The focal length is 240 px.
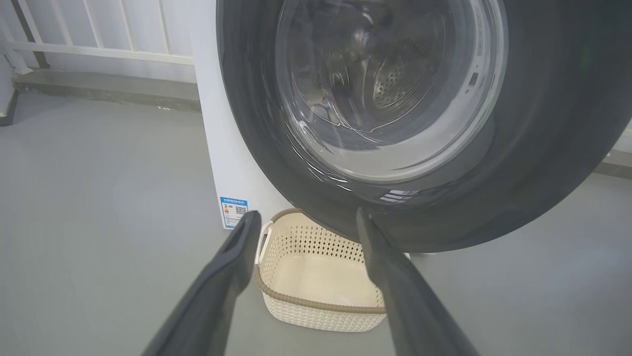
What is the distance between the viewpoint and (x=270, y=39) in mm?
355

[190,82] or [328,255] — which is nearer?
[328,255]

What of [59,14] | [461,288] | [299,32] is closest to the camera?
[299,32]

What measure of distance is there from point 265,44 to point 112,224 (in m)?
0.592

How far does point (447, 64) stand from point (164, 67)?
1168 millimetres

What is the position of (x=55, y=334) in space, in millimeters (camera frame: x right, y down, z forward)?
(-455, 280, 388)

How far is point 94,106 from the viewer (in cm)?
106.3

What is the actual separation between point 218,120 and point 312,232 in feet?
1.031

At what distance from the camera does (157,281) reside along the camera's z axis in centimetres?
49.4

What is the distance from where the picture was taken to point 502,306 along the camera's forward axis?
1.752ft

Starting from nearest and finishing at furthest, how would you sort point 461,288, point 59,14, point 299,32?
point 299,32
point 461,288
point 59,14

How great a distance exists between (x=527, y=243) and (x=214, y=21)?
3.195ft

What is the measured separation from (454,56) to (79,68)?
60.85 inches

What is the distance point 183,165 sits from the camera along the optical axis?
0.820m

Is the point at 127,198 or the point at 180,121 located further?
the point at 180,121

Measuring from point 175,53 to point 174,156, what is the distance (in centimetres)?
48.0

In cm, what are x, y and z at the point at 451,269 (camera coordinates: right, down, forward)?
(34.2, 24.1, 60.6)

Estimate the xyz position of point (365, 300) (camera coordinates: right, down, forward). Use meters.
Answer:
(0.105, 0.270, 0.512)

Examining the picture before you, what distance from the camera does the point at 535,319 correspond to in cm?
51.4

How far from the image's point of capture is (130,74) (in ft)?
3.608

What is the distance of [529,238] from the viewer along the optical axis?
2.410ft

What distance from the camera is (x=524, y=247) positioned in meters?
0.696

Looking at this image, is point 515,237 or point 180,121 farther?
point 180,121
